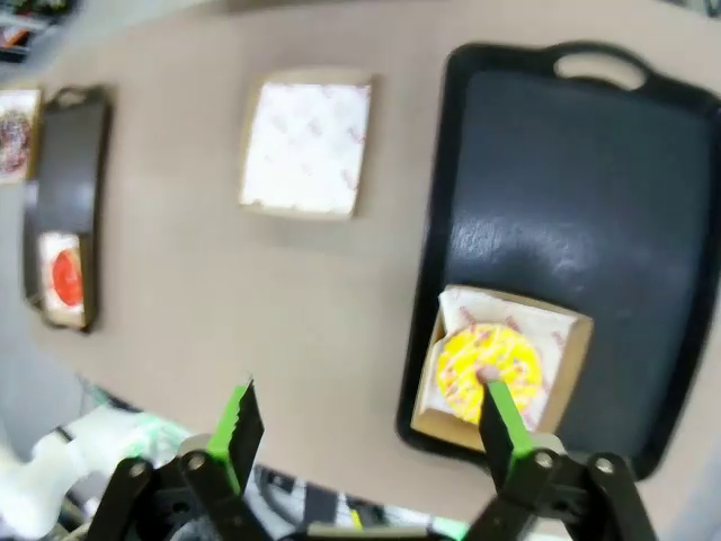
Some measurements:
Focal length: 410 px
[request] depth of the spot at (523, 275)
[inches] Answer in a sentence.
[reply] Relative to the camera, the spot at (523, 275) sits at a depth of 14 inches.
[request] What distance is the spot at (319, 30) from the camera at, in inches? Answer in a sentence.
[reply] Relative to the camera, the spot at (319, 30) sits at a depth of 15 inches.
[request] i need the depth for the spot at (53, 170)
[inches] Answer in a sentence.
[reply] The spot at (53, 170) is at a depth of 22 inches.
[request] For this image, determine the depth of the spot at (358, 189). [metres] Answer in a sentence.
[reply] The spot at (358, 189) appears at a camera distance of 0.40 metres.
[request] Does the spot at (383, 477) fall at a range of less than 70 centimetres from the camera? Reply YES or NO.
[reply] YES
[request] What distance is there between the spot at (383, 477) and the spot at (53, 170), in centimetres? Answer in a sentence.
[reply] The Euclidean distance from the spot at (383, 477) to the spot at (53, 170) measures 73 centimetres.
